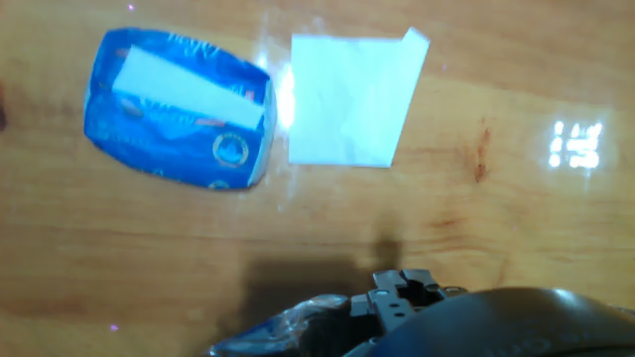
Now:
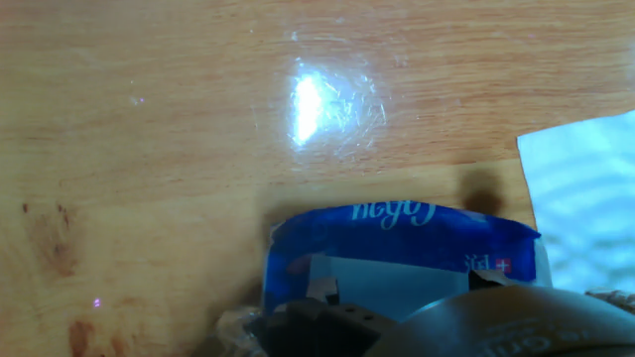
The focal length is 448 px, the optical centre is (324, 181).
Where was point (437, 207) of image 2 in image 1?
[220, 49]
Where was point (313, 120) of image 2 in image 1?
out of view
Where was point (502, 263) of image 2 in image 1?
[248, 94]
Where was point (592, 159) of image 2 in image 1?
[334, 65]
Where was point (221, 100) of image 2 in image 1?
out of view
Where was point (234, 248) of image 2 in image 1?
[94, 51]
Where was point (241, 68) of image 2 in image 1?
out of view
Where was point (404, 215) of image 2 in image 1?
[201, 48]
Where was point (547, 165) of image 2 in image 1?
[306, 60]
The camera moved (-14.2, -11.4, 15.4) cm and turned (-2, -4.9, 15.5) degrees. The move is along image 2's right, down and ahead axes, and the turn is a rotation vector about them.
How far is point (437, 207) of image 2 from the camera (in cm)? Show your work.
Same point in image 1: (220, 49)
Lens distortion: small
Corrected for the turn = (220, 49) rotated by (2, 4.9, -15.5) degrees = (225, 62)
Disparity in x = 225 - 437 = -212 px
Pixels from centre = 225 - 324 = -99 px
Depth = (focal length · move right - pixels from centre · move ahead) / disparity = (448 · (-14.2) - (-99) · 15.4) / (-212) = (-6361.6 - (-1524.6)) / (-212) = -4837 / (-212) = 22.8 cm
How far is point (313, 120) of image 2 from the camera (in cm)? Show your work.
Same point in image 1: out of view, so can't triangulate
Estimated depth ≈ 25.6 cm
